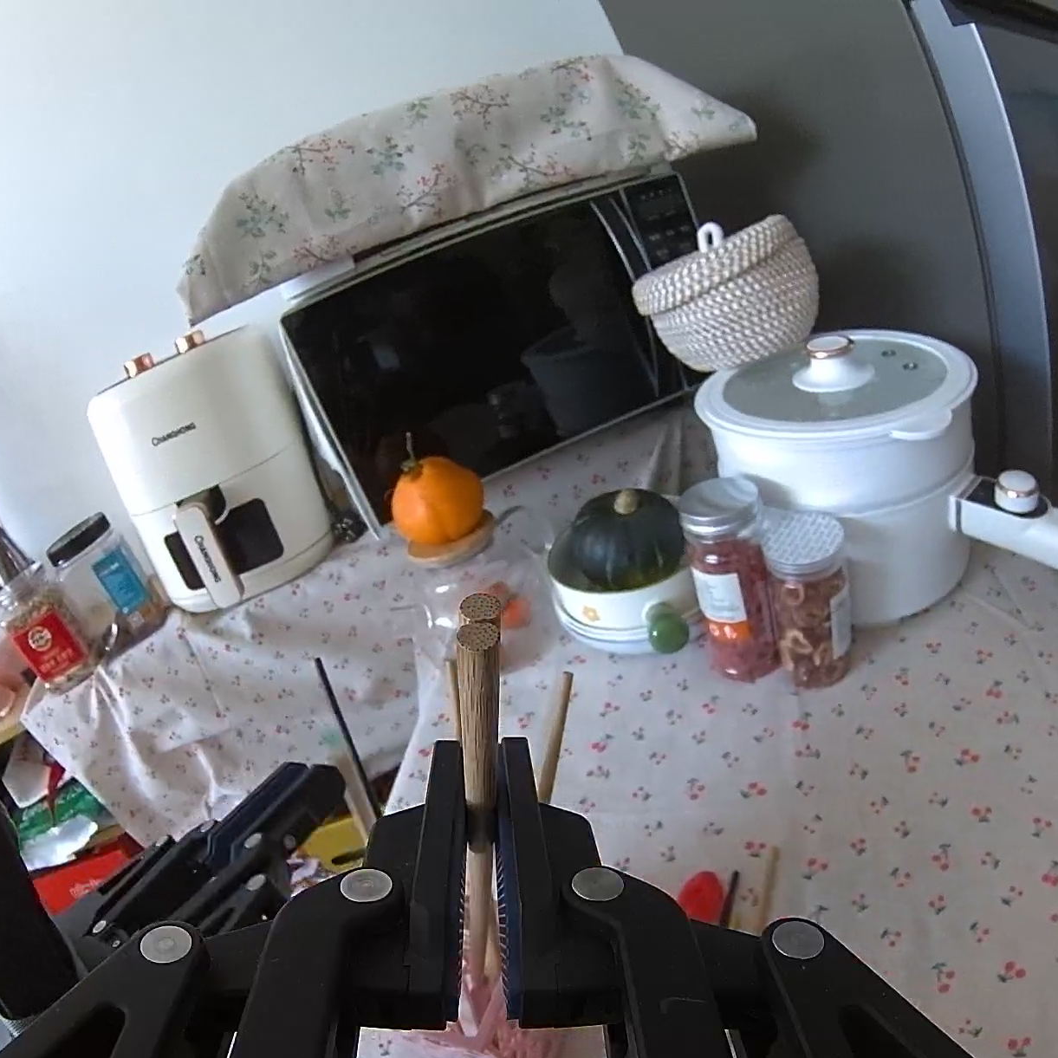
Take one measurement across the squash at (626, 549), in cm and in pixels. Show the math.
Real size ≈ 8.6 cm
Endpoints: (615, 491), (635, 588)
Size in pixels = sqrt((635 - 615)^2 + (588 - 491)^2) = 99 px
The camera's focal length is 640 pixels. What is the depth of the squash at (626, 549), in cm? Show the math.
Depth = focal length * real size / size in pixels = 640 * 8.6 / 99 = 55.6 cm
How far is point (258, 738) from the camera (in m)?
0.740
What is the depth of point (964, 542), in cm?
40.4
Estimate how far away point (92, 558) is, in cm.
67.1
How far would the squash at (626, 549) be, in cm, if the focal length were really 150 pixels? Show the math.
Depth = focal length * real size / size in pixels = 150 * 8.6 / 99 = 13.0 cm
